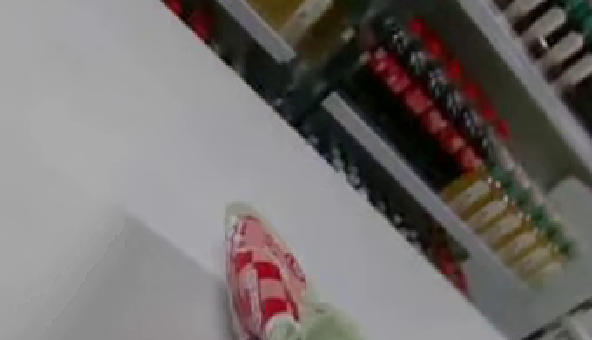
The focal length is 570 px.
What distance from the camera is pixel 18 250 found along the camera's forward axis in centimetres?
21.6

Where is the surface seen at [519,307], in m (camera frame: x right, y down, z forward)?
(0.645, 0.402, 1.698)

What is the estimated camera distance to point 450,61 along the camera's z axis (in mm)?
1372

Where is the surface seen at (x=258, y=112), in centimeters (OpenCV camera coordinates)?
(-3.6, -5.3, 53.7)

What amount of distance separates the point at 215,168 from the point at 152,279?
0.139 metres

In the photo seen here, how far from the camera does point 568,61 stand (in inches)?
55.52

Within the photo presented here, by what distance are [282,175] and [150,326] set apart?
0.254 m

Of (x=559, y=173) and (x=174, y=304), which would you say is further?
(x=559, y=173)

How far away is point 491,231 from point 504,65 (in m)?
0.464

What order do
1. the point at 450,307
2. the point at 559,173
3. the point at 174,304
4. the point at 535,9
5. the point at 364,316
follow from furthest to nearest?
the point at 559,173, the point at 535,9, the point at 450,307, the point at 364,316, the point at 174,304

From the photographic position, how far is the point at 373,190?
1686mm

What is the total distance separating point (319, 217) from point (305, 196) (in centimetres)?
2.2

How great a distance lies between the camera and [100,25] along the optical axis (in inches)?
15.61

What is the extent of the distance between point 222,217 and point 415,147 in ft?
3.746

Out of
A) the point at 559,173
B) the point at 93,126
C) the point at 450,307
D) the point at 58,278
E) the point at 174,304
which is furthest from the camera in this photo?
the point at 559,173

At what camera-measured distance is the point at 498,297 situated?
1785 mm

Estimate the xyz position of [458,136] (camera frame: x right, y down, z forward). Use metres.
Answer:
(0.389, -0.077, 1.433)

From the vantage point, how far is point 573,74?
1.412m

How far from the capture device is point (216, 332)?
11.20 inches

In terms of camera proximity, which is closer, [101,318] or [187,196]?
[101,318]

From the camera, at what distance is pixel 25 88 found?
0.286 m

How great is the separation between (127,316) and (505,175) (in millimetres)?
1390

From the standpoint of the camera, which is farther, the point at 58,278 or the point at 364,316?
the point at 364,316
